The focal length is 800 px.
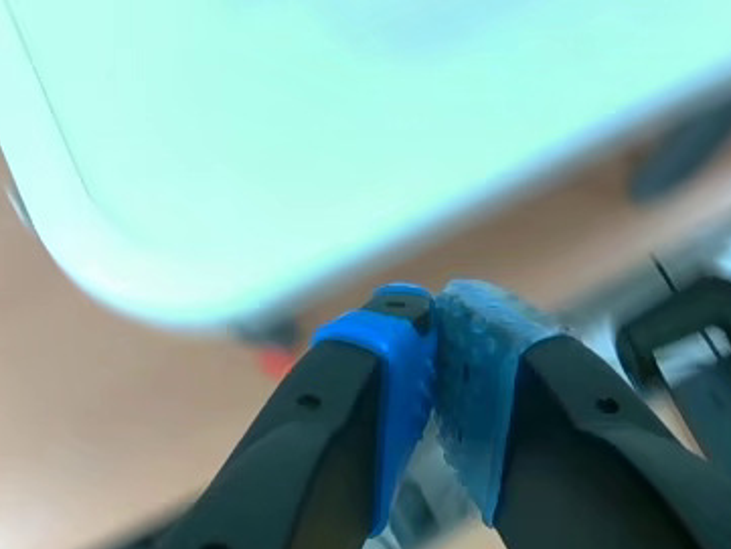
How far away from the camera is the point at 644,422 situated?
88 millimetres

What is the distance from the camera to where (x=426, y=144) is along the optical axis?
26.8 cm

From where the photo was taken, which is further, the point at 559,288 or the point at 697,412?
the point at 559,288

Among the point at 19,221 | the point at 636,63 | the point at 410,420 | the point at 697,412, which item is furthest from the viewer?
the point at 19,221

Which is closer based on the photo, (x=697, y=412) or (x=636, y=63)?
(x=636, y=63)

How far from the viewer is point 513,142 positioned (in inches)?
10.45

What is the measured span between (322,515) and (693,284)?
1.334ft

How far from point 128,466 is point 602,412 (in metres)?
0.43

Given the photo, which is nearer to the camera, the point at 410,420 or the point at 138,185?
the point at 410,420

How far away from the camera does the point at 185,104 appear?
0.28 metres

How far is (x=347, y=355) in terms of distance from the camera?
0.336 ft

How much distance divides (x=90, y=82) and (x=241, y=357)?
0.756 feet

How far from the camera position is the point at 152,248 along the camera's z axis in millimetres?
268

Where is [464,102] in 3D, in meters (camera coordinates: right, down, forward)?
(0.033, -0.058, 0.270)

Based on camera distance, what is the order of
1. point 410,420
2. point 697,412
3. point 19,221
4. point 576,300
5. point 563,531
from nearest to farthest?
1. point 563,531
2. point 410,420
3. point 697,412
4. point 576,300
5. point 19,221

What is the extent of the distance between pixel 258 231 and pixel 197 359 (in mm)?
233

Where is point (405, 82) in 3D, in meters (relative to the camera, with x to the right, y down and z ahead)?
(0.014, -0.065, 0.273)

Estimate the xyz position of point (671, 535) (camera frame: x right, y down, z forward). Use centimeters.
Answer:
(2.8, 2.4, 7.1)

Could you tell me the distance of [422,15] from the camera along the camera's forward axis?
27.7 centimetres

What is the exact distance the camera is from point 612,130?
266 mm

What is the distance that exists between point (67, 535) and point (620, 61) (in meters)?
0.40

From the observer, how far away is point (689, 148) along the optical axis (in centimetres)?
40.2
